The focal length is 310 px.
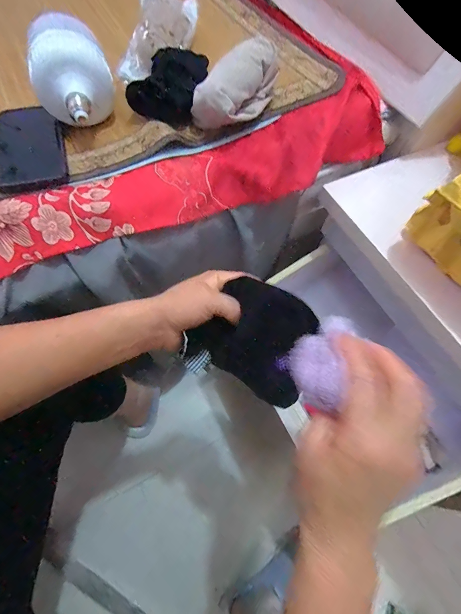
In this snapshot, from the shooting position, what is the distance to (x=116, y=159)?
390 millimetres

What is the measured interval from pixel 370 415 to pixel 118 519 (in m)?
0.659

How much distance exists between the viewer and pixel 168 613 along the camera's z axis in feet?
1.845

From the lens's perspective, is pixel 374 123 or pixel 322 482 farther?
pixel 374 123

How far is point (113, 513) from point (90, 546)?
0.062 meters

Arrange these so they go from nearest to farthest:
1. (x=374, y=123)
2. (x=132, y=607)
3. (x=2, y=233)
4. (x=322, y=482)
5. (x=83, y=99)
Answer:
(x=322, y=482) < (x=2, y=233) < (x=83, y=99) < (x=374, y=123) < (x=132, y=607)

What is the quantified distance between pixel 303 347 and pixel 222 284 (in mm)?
104

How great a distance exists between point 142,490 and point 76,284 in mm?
512

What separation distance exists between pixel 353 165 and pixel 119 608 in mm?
858

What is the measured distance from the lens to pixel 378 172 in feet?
1.485

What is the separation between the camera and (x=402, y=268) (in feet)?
1.355

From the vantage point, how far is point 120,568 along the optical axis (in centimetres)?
59.9

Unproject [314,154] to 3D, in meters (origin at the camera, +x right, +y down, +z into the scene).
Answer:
(0.113, -0.206, 0.418)

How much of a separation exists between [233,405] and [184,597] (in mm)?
354

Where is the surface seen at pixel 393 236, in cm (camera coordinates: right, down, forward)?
(21.4, -9.2, 40.8)

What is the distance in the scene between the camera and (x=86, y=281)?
0.378 metres

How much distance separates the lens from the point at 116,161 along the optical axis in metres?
0.391

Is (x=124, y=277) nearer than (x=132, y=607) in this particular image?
Yes

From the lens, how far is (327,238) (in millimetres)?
488

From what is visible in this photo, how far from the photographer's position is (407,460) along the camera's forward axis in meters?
0.193

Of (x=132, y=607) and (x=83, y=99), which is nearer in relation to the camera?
(x=83, y=99)

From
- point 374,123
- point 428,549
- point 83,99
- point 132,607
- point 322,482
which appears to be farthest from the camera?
point 428,549

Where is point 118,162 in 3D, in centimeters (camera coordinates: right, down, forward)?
(-14.0, -18.0, 38.7)
